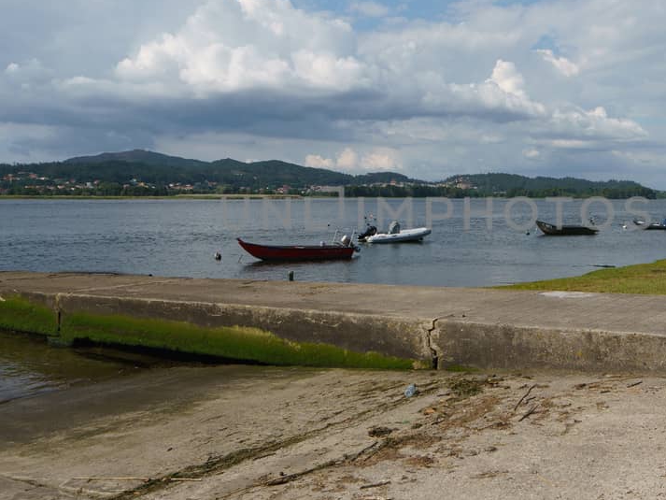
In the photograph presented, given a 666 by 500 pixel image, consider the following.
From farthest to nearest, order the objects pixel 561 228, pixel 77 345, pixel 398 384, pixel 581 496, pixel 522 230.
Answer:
pixel 522 230
pixel 561 228
pixel 77 345
pixel 398 384
pixel 581 496

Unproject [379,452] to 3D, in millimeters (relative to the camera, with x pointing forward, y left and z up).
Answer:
(5305, -356, -1436)

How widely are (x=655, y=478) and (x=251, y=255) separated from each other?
39995 millimetres

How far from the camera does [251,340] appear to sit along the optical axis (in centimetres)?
1118

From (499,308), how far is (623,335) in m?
2.35

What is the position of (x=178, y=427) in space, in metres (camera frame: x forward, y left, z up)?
(7.63, 1.47, -1.74)

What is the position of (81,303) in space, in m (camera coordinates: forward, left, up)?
(14.51, 4.57, -0.96)

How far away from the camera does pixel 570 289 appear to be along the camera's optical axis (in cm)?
1301

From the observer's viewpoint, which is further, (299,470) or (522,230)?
(522,230)

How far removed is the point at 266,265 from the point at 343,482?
37.5m

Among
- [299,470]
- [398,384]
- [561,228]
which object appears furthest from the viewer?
[561,228]

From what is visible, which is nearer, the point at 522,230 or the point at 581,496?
the point at 581,496

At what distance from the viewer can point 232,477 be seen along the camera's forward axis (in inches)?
210

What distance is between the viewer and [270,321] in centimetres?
1083

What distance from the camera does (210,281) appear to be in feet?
49.5

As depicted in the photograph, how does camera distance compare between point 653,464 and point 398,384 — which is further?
point 398,384

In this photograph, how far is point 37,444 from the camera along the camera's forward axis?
7.69m

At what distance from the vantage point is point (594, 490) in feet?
13.2

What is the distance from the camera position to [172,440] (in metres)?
7.07

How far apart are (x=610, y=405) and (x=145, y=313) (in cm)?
908

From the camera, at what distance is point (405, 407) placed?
6.74 m

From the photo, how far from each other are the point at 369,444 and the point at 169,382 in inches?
220

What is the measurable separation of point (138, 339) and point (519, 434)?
9.19m
